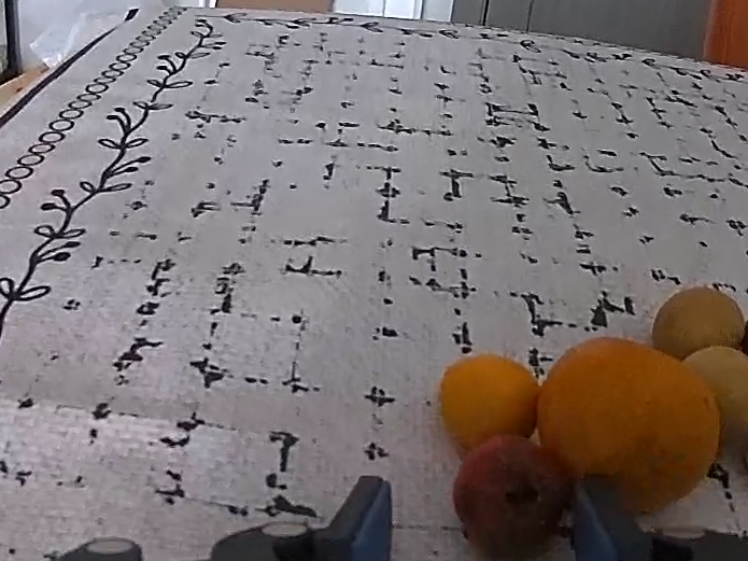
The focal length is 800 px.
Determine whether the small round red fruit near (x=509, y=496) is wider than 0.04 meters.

no

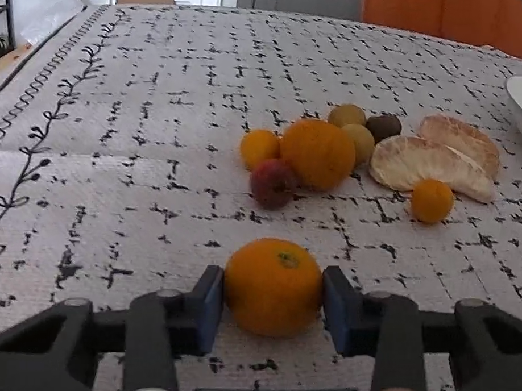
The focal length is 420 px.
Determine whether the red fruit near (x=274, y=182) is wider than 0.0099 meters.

yes

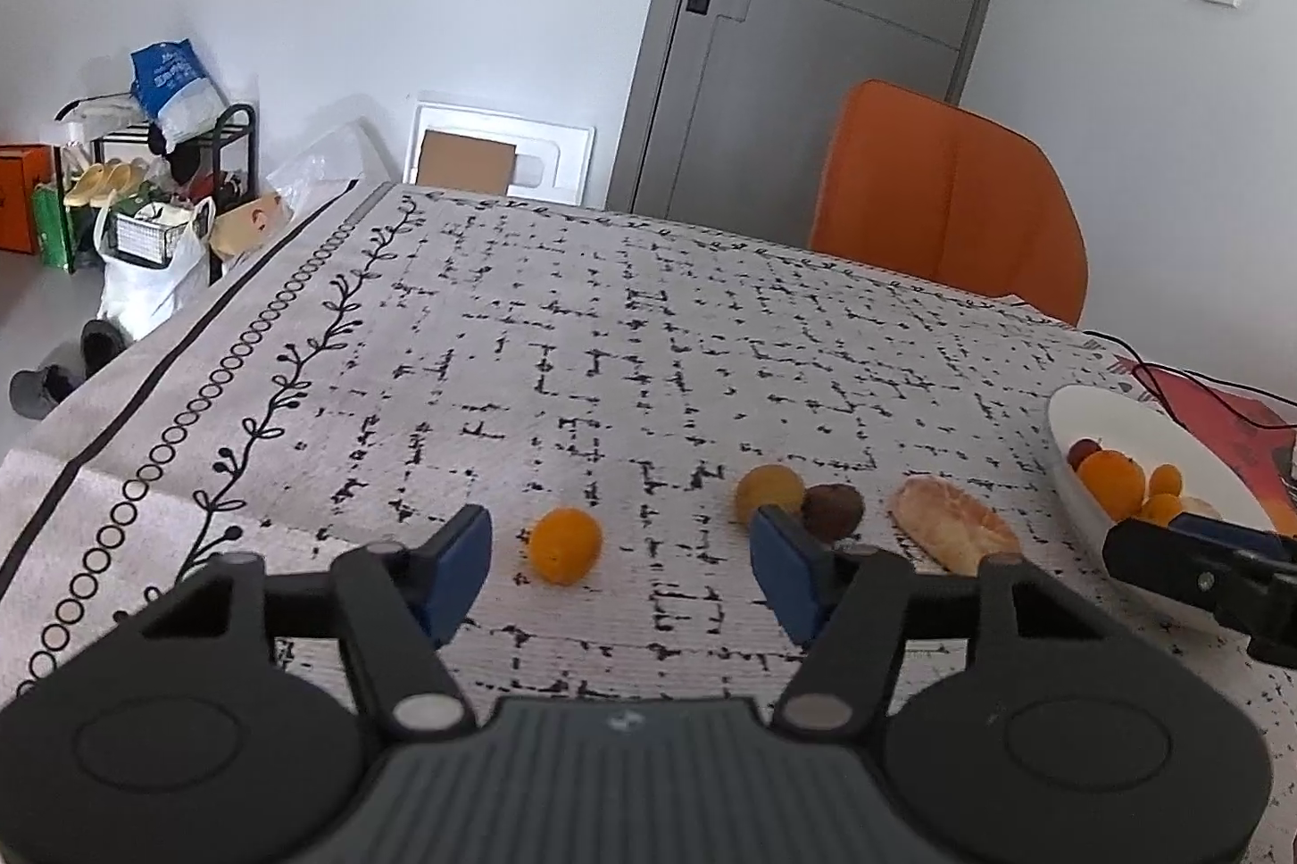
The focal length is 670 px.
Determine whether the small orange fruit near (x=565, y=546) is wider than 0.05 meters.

no

